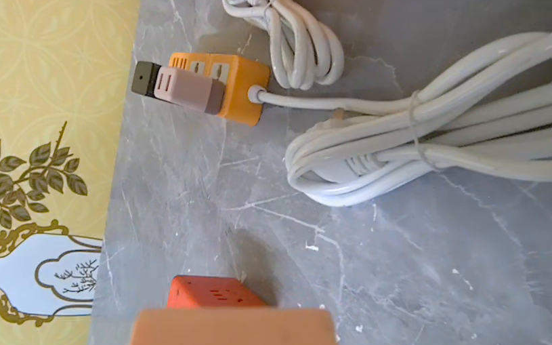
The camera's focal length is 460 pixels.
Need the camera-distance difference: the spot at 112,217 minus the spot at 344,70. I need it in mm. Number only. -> 346
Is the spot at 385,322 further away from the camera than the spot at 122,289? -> no
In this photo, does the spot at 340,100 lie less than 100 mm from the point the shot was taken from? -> no
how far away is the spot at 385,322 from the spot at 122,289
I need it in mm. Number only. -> 420
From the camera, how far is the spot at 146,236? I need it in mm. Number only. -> 528
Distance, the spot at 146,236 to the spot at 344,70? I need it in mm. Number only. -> 327
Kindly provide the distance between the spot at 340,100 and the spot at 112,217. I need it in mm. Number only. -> 466
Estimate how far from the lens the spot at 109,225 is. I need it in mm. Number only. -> 653
